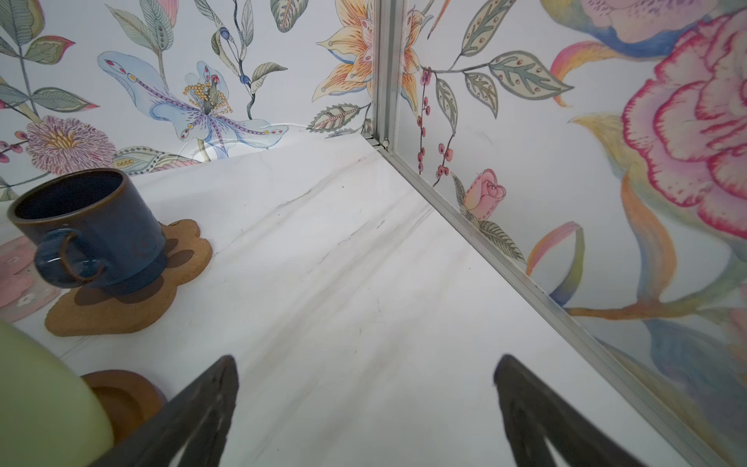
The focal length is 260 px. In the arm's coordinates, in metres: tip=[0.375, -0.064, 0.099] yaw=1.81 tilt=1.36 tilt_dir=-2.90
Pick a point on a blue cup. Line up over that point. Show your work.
Blue cup: at (89, 222)
Spot straight below the gripper: (361, 444)
Gap right in the image ≈ -0.179 m
Gap up in the image ≈ 0.092 m
Image right, in the arm's axes = (cos(yaw), sin(yaw)) = (cos(1.81), sin(1.81)) = (-0.237, 0.972)
Image up, in the arm's axes = (-sin(yaw), cos(yaw)) = (-0.972, -0.237)
Move = gap right × image right + gap up × image up = -0.179 × (-0.237, 0.972) + 0.092 × (-0.972, -0.237) = (-0.047, -0.196) m
Target = tip + move = (0.375, -0.064) + (-0.047, -0.196) = (0.328, -0.260) m
Length of the move = √((-0.047)² + (-0.196)²) = 0.202 m
Lined up already (within 0.02 m)? 0.202 ≥ 0.02, so no
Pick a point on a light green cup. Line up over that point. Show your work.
Light green cup: at (55, 429)
Spot straight below the gripper: (361, 444)
Gap right in the image ≈ -0.124 m
Gap up in the image ≈ -0.008 m (measured parallel to the ground, though from here the point appears above the landing spot)
Image right, in the arm's axes = (cos(yaw), sin(yaw)) = (cos(1.81), sin(1.81)) = (-0.237, 0.972)
Image up, in the arm's axes = (-sin(yaw), cos(yaw)) = (-0.972, -0.237)
Move = gap right × image right + gap up × image up = -0.124 × (-0.237, 0.972) + (-0.008) × (-0.972, -0.237) = (0.037, -0.119) m
Target = tip + move = (0.375, -0.064) + (0.037, -0.119) = (0.412, -0.183) m
Length of the move = √(0.037² + (-0.119)²) = 0.125 m
Lined up already (within 0.02 m)? 0.125 ≥ 0.02, so no
